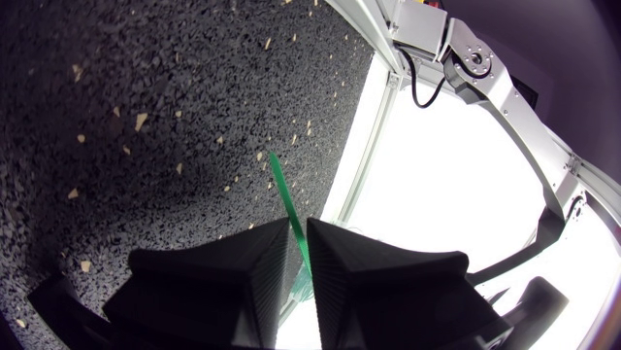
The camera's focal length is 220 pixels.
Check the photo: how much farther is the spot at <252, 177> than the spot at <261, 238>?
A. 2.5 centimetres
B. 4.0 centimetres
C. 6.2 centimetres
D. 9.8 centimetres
C. 6.2 centimetres

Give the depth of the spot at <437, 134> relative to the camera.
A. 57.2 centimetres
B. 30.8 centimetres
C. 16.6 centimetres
A. 57.2 centimetres

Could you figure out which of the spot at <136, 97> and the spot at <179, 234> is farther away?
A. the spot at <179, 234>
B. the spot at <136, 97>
A. the spot at <179, 234>

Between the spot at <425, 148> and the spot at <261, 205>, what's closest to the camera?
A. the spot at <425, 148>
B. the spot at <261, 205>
B. the spot at <261, 205>

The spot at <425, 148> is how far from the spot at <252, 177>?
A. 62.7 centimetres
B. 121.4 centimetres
A. 62.7 centimetres

